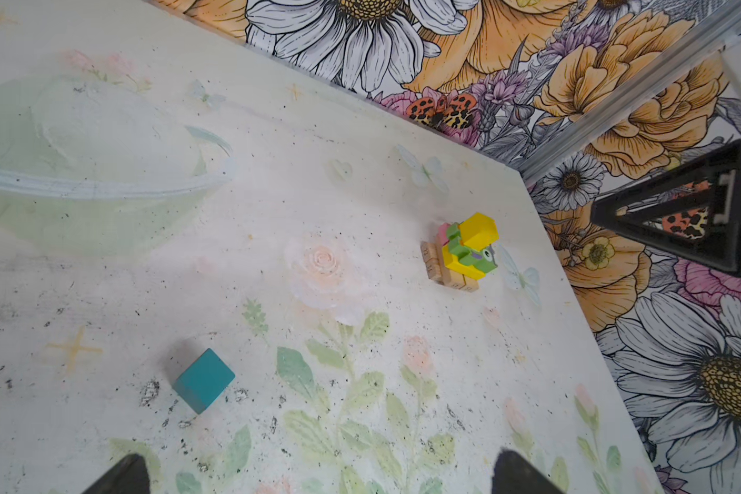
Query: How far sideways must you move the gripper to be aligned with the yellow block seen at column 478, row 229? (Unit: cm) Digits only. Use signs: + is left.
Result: -19.6
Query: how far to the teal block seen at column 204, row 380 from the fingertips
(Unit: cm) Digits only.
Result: 19.0
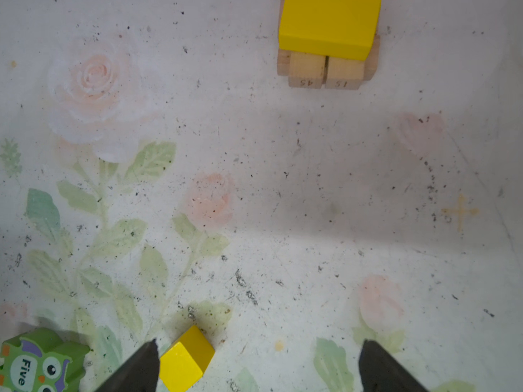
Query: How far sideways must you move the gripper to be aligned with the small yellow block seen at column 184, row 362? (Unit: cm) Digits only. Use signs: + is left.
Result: 5.5
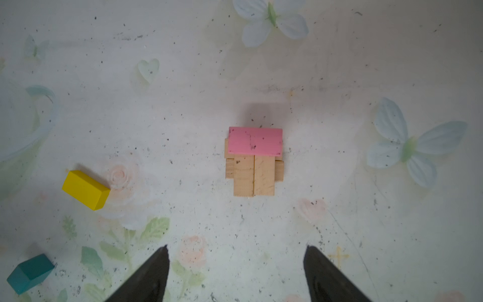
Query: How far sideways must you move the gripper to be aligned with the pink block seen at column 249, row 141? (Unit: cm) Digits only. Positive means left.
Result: -1.6
